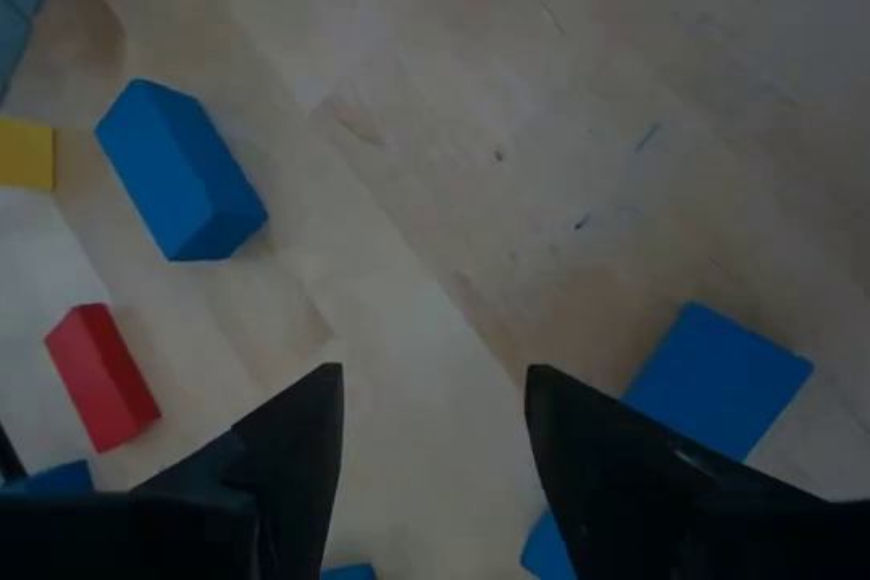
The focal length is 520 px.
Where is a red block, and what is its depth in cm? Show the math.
Position in the image: (104, 380)
Edge pixels: (68, 312), (131, 438)
Apparent size = sqrt((131 - 68)^2 + (438 - 312)^2) = 141 px
True size: about 6.1 cm
Depth = focal length * true size / apparent size = 520 * 6.1 / 141 = 22.5 cm
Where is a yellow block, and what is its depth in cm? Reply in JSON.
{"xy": [0, 146], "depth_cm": 22.4}
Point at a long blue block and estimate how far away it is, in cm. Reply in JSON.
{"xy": [720, 378], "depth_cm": 12.9}
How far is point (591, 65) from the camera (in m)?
0.15
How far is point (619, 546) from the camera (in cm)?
7.2
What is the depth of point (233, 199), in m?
0.18
